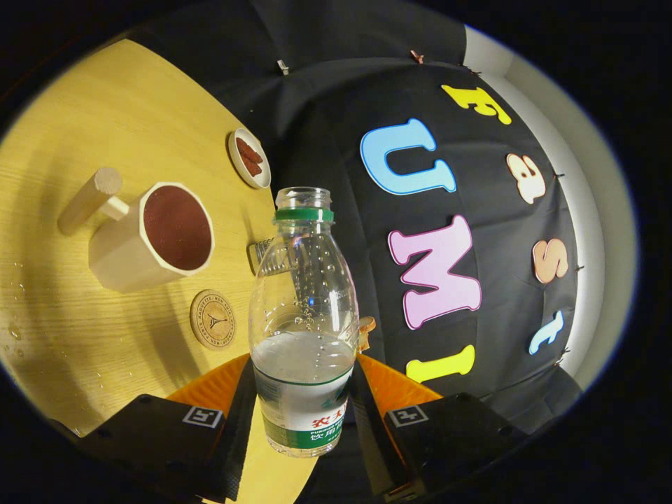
Is point (381,421) more in the foreground than point (169,206)? yes
What distance is the bottle from the camera at (cm)? Number only. Answer 'none' if you can't see it. 9.7
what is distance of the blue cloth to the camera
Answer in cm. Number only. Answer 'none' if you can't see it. none
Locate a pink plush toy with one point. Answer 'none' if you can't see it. none
Checking: how far is the small dish from my camera right now (cm)? Number only. Answer 'none' if you can't see it. 59.6
